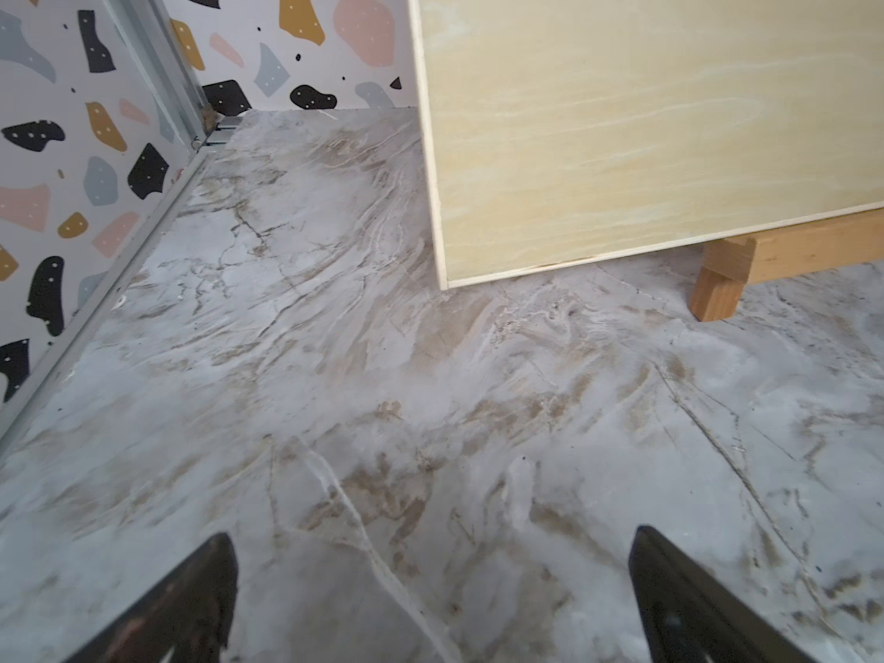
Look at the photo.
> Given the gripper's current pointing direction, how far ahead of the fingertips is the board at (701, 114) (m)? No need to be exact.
0.11 m
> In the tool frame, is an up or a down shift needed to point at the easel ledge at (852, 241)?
up
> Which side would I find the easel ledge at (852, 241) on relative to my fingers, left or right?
right
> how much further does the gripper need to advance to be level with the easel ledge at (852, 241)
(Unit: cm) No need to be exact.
11 cm
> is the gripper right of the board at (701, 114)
no
